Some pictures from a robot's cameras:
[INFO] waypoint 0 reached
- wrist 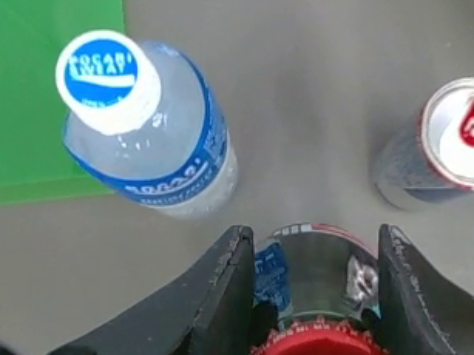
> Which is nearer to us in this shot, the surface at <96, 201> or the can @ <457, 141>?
can @ <457, 141>
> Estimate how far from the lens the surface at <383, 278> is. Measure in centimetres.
12.7
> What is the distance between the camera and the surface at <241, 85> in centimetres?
41.3
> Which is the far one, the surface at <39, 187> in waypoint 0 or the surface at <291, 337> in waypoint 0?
surface at <39, 187> in waypoint 0
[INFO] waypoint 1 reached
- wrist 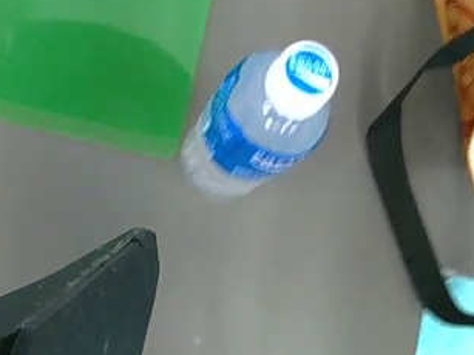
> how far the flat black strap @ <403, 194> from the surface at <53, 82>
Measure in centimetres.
29.2
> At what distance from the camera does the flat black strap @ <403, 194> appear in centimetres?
50.5
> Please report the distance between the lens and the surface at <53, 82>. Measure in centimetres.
45.5
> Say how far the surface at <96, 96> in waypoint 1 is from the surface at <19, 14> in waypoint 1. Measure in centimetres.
8.0
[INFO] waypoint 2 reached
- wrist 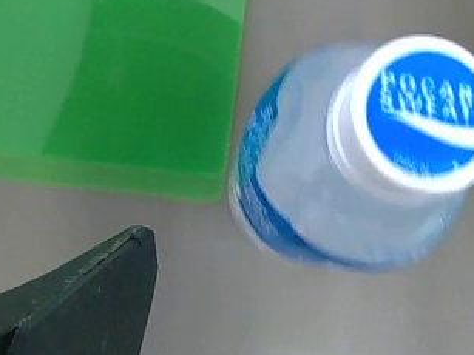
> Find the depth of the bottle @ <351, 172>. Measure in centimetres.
11.9
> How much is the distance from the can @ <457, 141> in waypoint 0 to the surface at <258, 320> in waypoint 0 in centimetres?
17.4
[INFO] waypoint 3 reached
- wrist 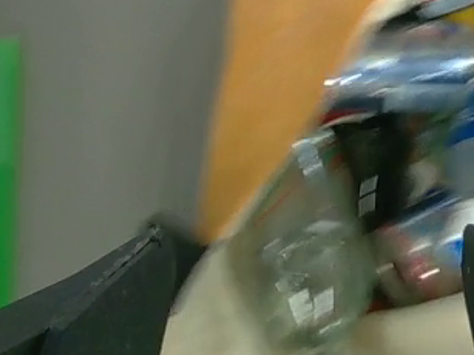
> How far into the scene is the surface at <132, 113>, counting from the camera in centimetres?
44.4
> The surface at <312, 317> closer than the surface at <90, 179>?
yes
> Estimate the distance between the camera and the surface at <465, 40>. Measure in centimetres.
31.1
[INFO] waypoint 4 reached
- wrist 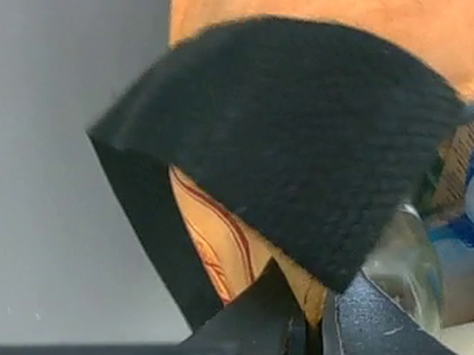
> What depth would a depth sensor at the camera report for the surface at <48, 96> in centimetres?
34.5
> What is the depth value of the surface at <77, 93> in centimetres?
35.0
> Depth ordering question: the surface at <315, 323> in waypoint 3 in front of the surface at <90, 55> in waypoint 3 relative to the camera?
yes
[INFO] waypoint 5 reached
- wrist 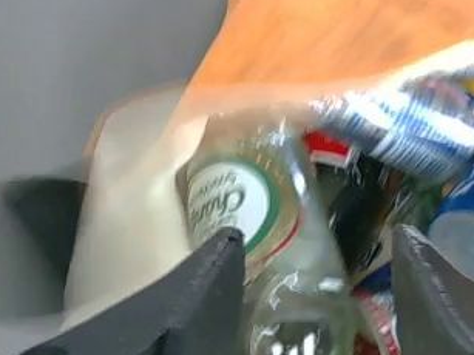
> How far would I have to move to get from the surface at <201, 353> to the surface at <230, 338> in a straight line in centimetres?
3.2
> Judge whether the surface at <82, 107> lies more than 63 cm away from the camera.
no
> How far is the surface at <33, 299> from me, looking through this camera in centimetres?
34.5
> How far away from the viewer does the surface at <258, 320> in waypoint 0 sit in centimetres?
13.1
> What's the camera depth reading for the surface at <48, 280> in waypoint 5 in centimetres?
34.9
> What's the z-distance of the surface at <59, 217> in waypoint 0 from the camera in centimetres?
40.7
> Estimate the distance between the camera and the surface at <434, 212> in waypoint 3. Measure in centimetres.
28.2
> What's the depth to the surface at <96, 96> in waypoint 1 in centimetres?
46.1
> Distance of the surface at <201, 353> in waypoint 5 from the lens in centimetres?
10.5
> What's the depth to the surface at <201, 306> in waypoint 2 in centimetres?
30.5
